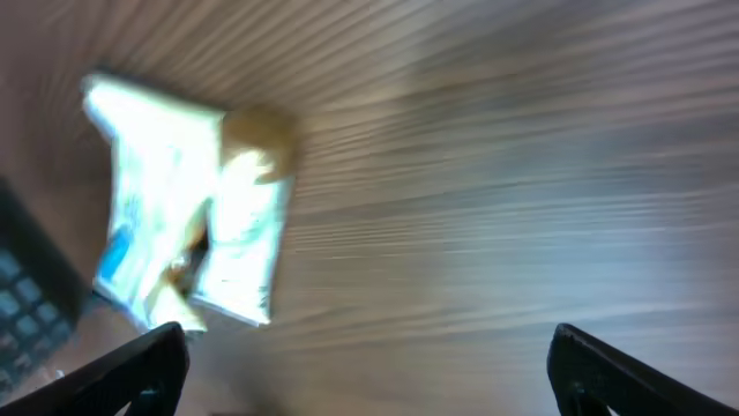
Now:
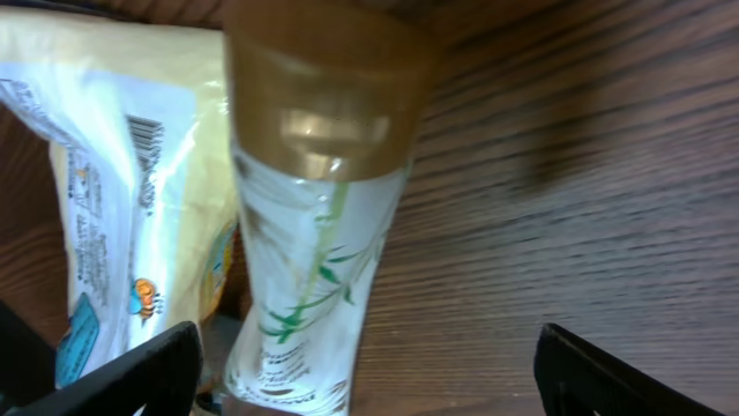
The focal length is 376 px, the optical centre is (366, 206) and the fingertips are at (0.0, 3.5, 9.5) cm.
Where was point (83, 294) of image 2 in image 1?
[123, 224]
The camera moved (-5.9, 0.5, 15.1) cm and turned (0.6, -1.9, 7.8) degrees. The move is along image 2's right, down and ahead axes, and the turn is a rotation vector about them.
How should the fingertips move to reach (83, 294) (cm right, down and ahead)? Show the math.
Match in image 1: (123, 224)
Lens distortion: small
Corrected for the turn = (123, 224) rotated by (-0.6, 1.9, -7.8) degrees = (145, 259)
Shift in x = 145 − 83 = 62 px
Pixels from centre = 145 − 366 = -221 px
Depth = (focal length × move right − pixels from centre × move ahead) / shift = (376 × (-5.9) − (-221) × 15.1) / 62 = (-2218.4 − (-3337.1)) / 62 = 1118.7 / 62 = 18.0 cm
Right of the camera ≈ -13.7 cm
Down from the camera ≈ 4.3 cm
Offset = (right, down, depth) − fingertips = (-13.7, 4.3, 18.0) − (0.0, 3.5, 9.5) = (-13.7, 0.8, 8.5) cm
Between the fingers? no
